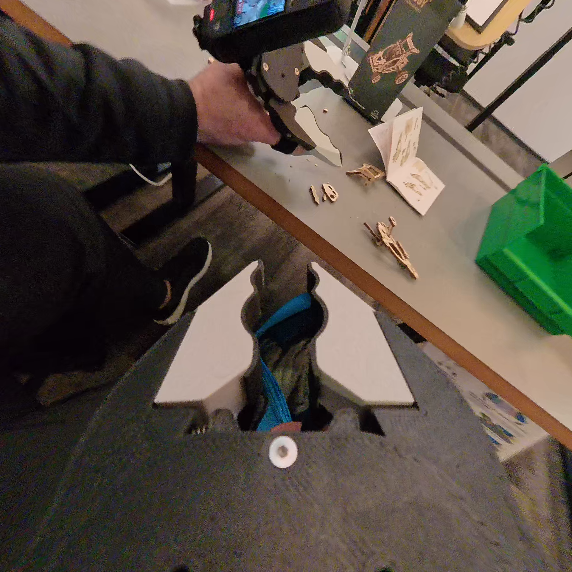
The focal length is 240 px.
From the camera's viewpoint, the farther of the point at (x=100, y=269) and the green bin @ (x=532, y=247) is the green bin @ (x=532, y=247).
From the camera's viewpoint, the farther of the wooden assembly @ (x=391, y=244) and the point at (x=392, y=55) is the point at (x=392, y=55).
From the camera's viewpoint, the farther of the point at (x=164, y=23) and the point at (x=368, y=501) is the point at (x=164, y=23).
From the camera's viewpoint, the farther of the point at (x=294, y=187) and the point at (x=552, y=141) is the point at (x=552, y=141).
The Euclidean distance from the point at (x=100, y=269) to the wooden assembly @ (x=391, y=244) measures 442 mm.
